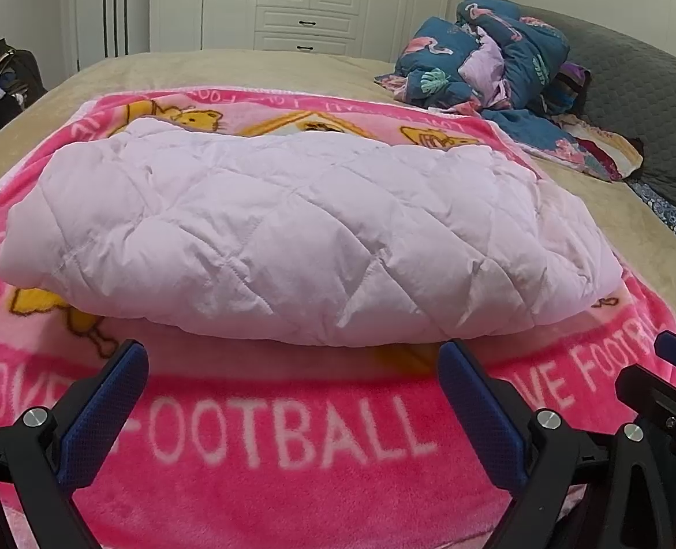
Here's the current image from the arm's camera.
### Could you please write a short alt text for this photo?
A robot gripper faces a pale, quilted bundle lying on a bright pink patterned blanket on a bed.

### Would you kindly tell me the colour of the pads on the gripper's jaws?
Dark blue

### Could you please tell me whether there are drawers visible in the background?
Yes, there are white drawers in the background.

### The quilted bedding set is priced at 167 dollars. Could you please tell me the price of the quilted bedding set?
The quilted bedding set is priced at 167 dollars.

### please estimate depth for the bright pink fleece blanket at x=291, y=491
19.2 cm

